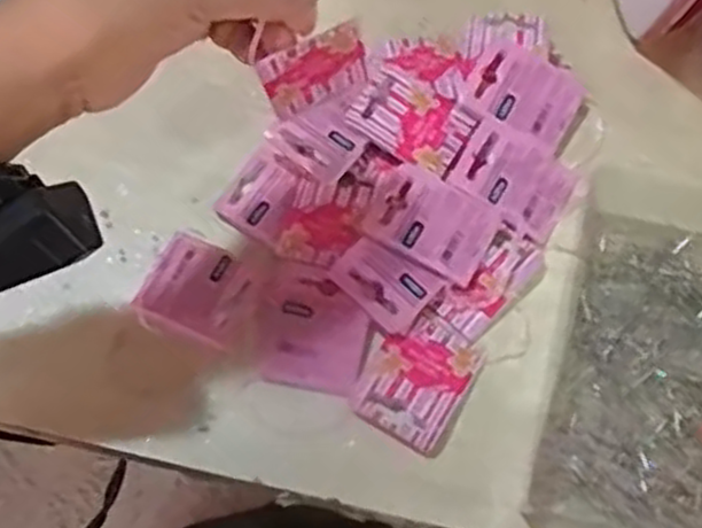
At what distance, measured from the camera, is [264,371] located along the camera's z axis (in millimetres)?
412

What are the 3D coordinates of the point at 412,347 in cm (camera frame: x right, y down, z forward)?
(2.9, 4.0, 41.7)

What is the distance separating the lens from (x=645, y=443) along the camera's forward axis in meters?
0.41

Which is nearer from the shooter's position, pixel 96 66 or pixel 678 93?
pixel 96 66

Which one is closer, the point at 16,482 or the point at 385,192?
the point at 385,192

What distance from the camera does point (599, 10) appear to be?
1.650 ft

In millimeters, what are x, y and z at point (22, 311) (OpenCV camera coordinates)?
(-163, 24, 429)

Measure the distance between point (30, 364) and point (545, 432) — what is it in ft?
0.80

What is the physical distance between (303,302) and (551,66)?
183 mm

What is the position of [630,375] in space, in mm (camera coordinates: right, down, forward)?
(133, 53, 417)

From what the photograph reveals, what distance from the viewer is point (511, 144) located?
0.45 metres

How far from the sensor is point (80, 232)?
0.32m

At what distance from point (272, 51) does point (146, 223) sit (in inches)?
5.52

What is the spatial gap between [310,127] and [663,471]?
0.23m

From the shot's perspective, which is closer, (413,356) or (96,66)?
(96,66)

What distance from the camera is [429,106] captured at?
1.495 ft

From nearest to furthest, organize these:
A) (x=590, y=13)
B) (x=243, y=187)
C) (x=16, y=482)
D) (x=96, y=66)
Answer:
(x=96, y=66) < (x=243, y=187) < (x=590, y=13) < (x=16, y=482)

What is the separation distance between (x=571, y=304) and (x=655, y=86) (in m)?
0.15

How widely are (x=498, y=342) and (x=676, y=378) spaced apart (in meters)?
0.09

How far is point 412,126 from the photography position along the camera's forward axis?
0.45 m

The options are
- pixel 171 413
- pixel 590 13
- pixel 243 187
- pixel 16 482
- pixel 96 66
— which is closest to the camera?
pixel 96 66

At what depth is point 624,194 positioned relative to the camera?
1.481 feet

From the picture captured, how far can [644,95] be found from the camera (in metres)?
0.48
